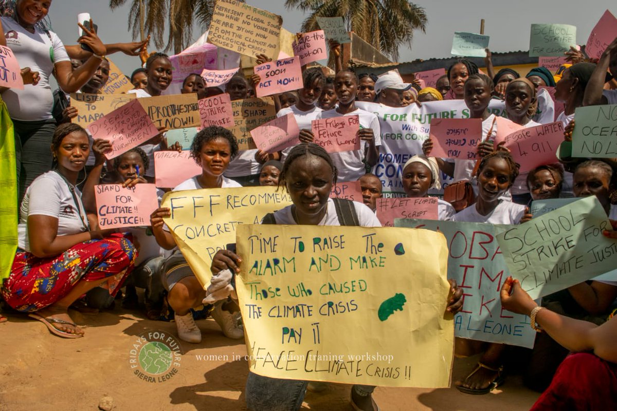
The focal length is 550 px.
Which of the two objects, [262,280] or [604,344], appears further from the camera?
[262,280]

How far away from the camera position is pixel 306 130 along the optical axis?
556cm

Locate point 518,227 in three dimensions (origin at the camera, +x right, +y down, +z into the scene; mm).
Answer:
(1155, 120, 3025)

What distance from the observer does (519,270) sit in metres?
2.98

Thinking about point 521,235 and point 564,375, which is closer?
point 564,375

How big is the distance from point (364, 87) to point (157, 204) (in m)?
3.43

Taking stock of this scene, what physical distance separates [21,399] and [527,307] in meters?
2.97

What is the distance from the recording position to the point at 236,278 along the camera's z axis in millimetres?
2920

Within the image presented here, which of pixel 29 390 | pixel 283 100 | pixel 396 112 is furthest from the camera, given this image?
pixel 283 100

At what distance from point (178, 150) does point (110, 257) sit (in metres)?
1.54

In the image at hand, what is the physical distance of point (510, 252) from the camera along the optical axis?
9.85 ft

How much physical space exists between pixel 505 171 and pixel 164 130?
3392 millimetres

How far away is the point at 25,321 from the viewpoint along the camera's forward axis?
14.0 feet

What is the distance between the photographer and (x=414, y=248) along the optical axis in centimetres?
286

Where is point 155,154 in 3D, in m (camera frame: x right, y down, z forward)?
(-1.46, -0.49, 5.25)

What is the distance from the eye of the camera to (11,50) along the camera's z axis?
14.5 ft

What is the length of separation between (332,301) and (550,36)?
628 centimetres

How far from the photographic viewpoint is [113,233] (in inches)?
187

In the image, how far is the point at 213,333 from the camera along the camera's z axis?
15.4 feet

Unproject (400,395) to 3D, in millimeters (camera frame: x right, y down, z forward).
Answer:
(625, 1286, 3723)

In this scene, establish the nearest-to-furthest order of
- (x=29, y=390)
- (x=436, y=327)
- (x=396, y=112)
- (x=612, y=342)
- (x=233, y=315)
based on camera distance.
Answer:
(x=612, y=342), (x=436, y=327), (x=29, y=390), (x=233, y=315), (x=396, y=112)

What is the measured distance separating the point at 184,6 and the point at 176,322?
71.2 ft

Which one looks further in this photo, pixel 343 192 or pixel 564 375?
pixel 343 192
